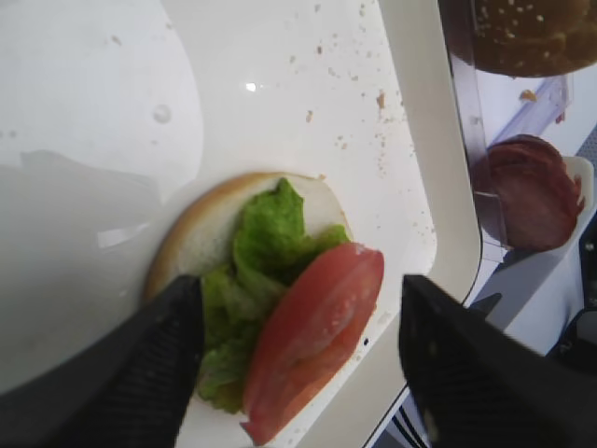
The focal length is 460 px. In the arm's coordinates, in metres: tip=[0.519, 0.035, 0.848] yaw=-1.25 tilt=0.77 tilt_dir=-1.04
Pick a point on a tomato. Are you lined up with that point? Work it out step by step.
Tomato: pixel (312, 333)
Where the gripper would land if it went straight down: (229, 273)
Error right in the picture ~ 0.015 m
Error up in the picture ~ -0.016 m
Picture right, in the arm's axes = (cos(yaw), sin(yaw)) = (cos(-1.25), sin(-1.25)) = (0.315, -0.949)
Picture up, in the arm's axes = (-sin(yaw), cos(yaw)) = (0.949, 0.315)
Move = error right * picture right + error up * picture up = 0.015 * (0.315, -0.949) + (-0.016) * (0.949, 0.315) = (-0.010, -0.019) m
Goal = tip + move = (0.519, 0.035) + (-0.010, -0.019) = (0.509, 0.016) m
Length of the move = sqrt((-0.010)**2 + (-0.019)**2) = 0.021 m
Lined up (within 0.02 m)? 0.021 >= 0.02, so no
